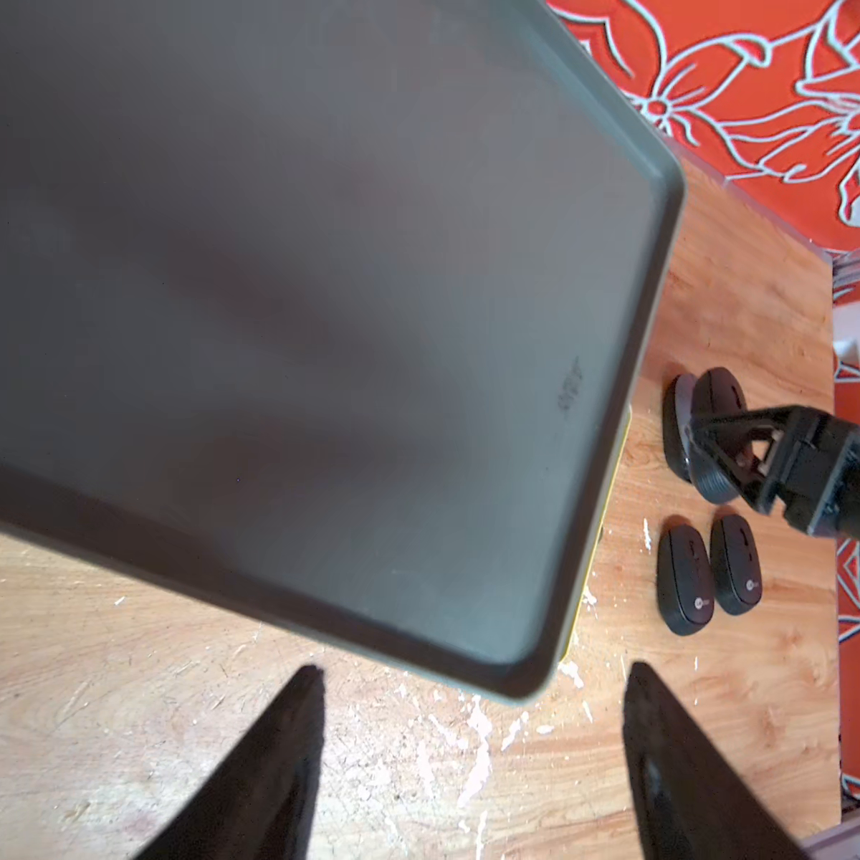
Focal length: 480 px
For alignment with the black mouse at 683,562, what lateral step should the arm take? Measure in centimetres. 20.5 to the right
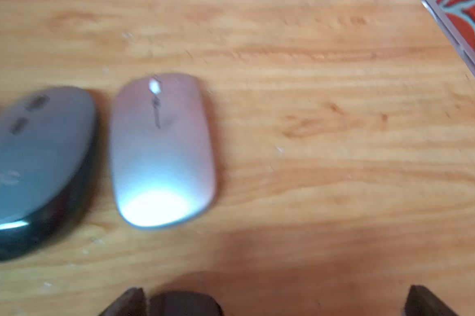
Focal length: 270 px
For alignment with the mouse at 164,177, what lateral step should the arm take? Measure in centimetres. 6.3 to the left
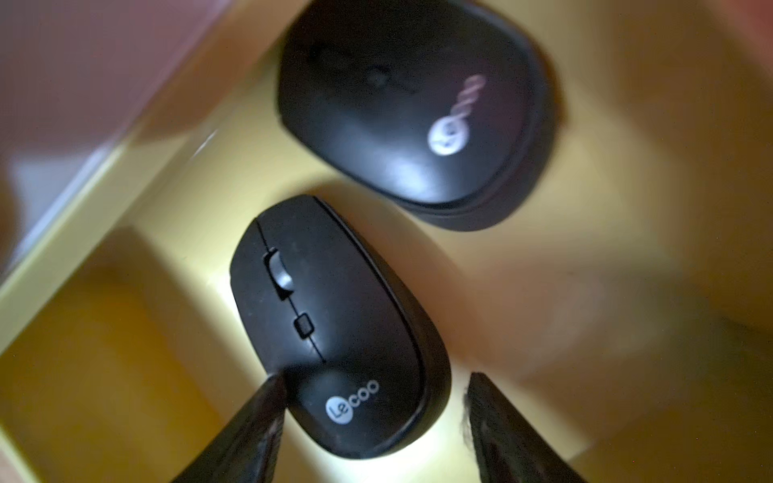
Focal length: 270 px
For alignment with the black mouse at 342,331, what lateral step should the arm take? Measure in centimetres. 1.3 to the left
